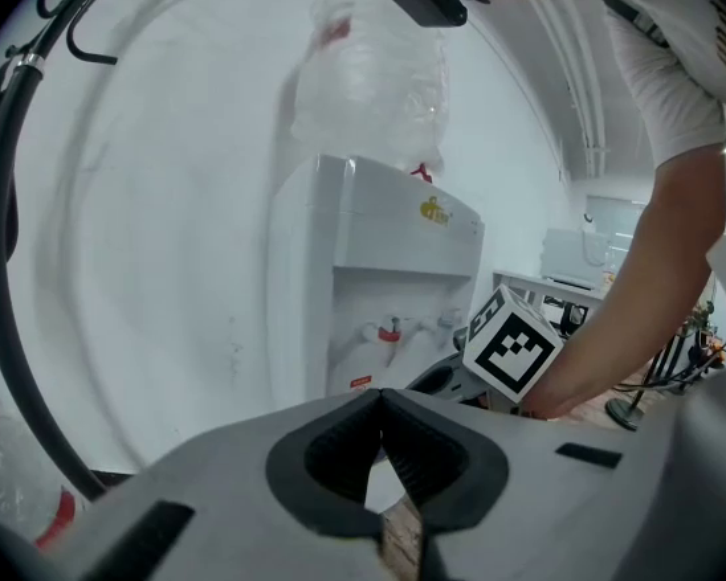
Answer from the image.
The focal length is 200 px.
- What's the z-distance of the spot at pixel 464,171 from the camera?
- about 0.678 m
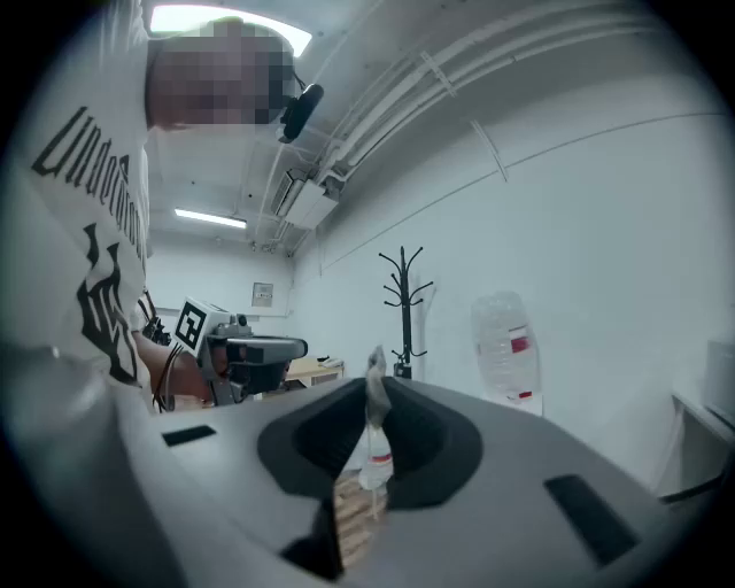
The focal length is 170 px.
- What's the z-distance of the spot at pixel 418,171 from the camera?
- about 1.481 m
